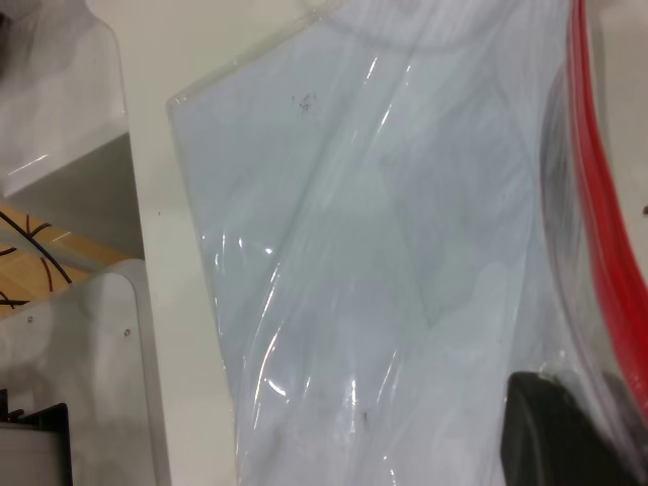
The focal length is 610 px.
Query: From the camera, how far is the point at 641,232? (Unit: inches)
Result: I'd say 9.4 in.
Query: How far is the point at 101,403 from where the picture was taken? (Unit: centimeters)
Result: Roughly 69.5 cm.
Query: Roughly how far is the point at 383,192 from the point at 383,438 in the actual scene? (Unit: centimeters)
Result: Just about 11.0 cm.
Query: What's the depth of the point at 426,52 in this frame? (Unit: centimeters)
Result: 29.9 cm.
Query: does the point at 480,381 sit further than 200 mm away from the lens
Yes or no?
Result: Yes
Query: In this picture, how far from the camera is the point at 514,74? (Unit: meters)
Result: Somewhere near 0.275 m.
